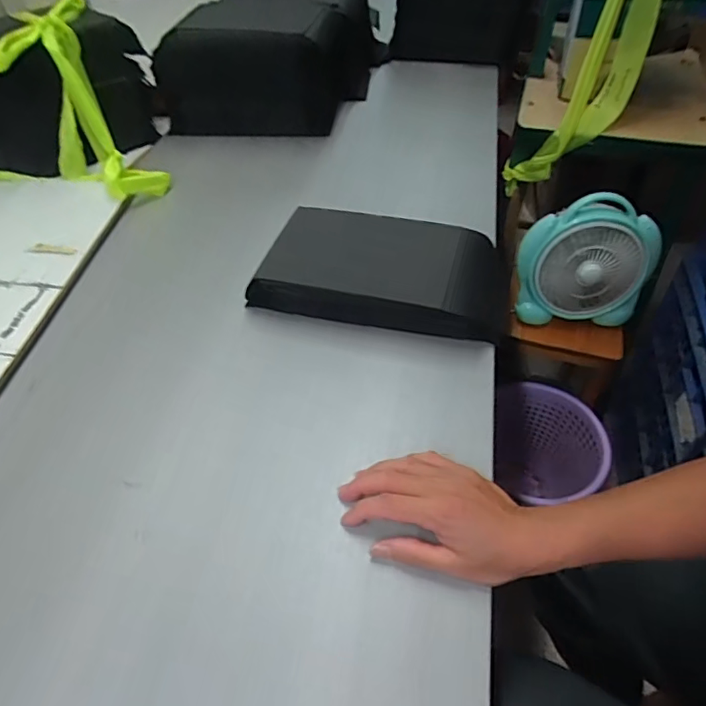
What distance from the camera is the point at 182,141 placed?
925mm

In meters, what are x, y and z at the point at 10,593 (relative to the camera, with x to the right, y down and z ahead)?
(-0.281, 0.198, 0.423)

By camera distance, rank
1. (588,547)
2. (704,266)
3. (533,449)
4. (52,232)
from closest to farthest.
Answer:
(588,547) < (52,232) < (704,266) < (533,449)

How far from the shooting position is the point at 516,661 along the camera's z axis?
1.468 ft

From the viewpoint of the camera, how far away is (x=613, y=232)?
2.949ft

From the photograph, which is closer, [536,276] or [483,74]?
[536,276]

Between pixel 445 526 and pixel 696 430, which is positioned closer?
pixel 445 526

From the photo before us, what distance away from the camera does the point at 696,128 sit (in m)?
0.857

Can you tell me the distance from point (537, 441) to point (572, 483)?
0.124 meters

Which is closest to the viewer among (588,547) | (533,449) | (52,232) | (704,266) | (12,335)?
(588,547)

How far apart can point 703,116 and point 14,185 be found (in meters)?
1.122

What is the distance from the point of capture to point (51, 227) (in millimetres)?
699

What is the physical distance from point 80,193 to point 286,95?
357 mm

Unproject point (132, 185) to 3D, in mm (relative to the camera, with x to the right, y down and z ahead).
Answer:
(-320, -244, 748)

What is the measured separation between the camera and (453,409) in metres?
0.509

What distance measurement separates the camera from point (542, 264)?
92.5cm

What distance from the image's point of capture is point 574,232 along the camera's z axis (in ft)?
2.886

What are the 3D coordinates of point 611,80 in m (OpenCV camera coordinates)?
(0.436, -0.460, 0.867)

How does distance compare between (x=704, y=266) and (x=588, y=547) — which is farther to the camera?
(x=704, y=266)

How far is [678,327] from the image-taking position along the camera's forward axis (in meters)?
1.130

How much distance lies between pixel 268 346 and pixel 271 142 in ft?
1.682

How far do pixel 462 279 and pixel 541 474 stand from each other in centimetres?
71.6

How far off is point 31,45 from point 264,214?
0.465 m
